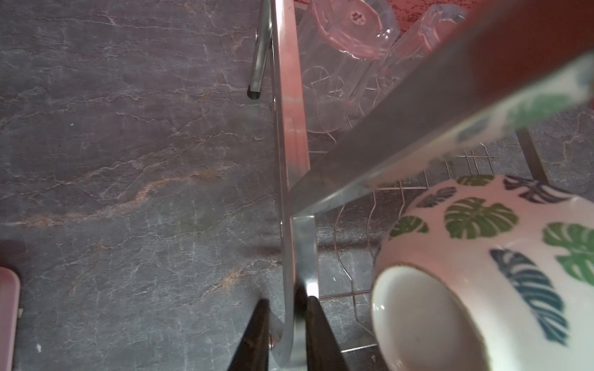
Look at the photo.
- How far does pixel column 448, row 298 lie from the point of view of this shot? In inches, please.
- It's roughly 3.6in from the lens.
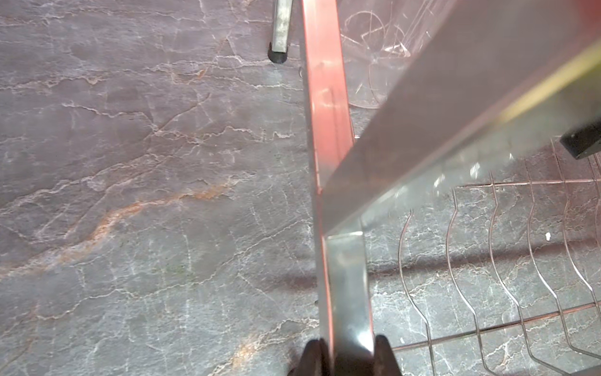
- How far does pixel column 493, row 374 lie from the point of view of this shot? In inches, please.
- It's roughly 9.1in from the lens.
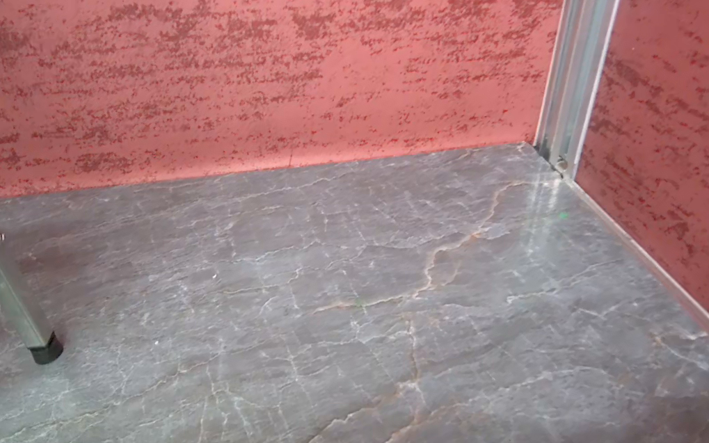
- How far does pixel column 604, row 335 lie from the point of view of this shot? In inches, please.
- It's roughly 11.0in from the lens.
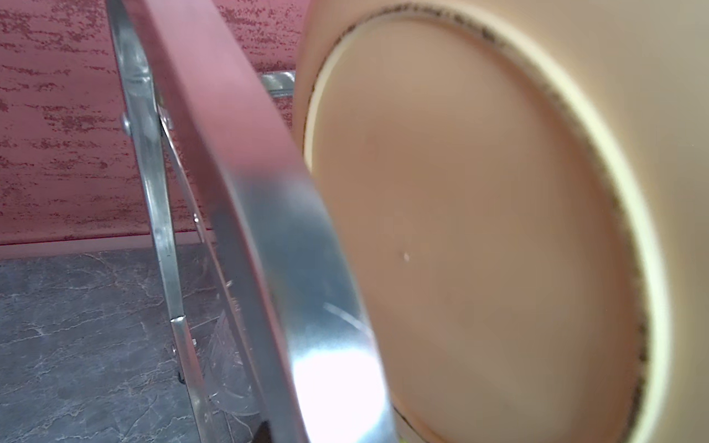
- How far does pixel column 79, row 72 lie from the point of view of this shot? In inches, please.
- It's roughly 12.2in from the lens.
